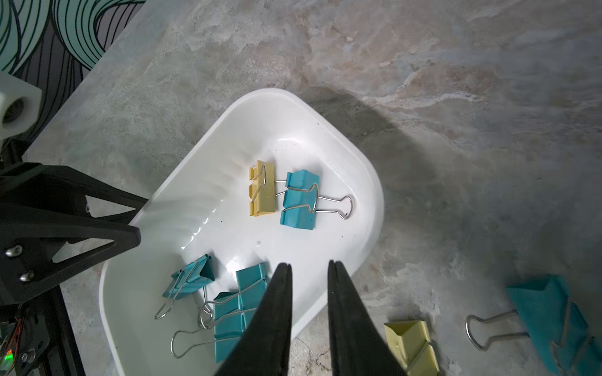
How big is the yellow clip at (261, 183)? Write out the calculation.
True span ≈ 5.2 cm
Edges: (261, 161), (262, 214)
Span in the image = √((262 − 261)² + (214 − 161)²) = 53 px
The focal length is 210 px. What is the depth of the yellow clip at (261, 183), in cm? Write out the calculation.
Depth = focal length × true span ÷ span in the image = 210 × 5.2 ÷ 53 = 20.6 cm
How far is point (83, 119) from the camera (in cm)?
39.9
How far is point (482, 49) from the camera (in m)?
0.203
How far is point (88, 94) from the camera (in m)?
0.422
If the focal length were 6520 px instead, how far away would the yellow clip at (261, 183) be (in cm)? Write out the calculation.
Depth = focal length × true span ÷ span in the image = 6520 × 5.2 ÷ 53 = 639.7 cm
